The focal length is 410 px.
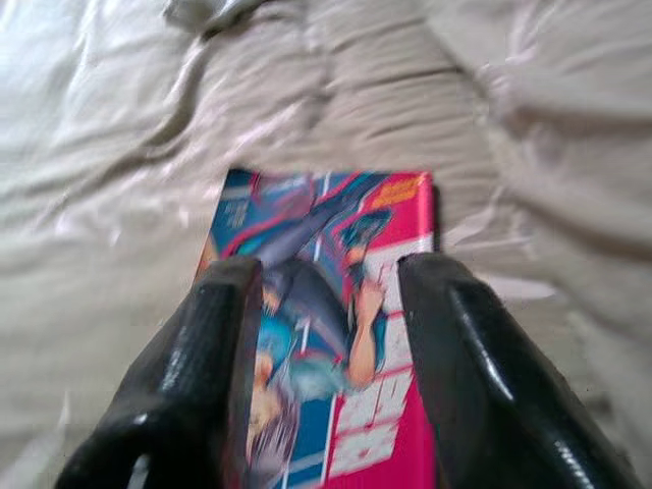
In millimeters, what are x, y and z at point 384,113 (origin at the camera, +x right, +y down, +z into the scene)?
(51, -106, 338)

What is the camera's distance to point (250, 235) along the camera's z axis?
0.280 meters

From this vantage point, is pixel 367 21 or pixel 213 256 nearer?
pixel 213 256

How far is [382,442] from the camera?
0.651 ft

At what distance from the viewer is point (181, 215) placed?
0.320 m

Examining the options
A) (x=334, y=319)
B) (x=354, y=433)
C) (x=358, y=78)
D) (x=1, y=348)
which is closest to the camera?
(x=354, y=433)

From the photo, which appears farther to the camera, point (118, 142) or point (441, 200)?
point (118, 142)

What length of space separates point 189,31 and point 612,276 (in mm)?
485

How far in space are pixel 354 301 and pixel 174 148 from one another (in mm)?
232

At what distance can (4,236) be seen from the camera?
0.347 m

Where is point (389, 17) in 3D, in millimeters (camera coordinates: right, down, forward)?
(66, -224, 405)

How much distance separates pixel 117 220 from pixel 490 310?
32.9 cm

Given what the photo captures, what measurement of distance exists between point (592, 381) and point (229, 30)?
0.466m

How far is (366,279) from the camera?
9.78 inches

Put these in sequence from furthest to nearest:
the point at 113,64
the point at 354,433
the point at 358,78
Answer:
the point at 113,64, the point at 358,78, the point at 354,433

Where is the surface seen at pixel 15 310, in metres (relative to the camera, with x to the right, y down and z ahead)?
(-0.226, 0.051, 0.299)

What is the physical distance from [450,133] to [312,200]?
11.7cm

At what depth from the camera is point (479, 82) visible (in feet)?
0.896

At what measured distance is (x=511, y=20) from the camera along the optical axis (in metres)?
0.246

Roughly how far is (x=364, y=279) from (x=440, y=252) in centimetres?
5.0

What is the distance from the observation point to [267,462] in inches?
8.05

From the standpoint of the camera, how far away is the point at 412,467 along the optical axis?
190 millimetres

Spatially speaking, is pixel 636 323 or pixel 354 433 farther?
pixel 354 433
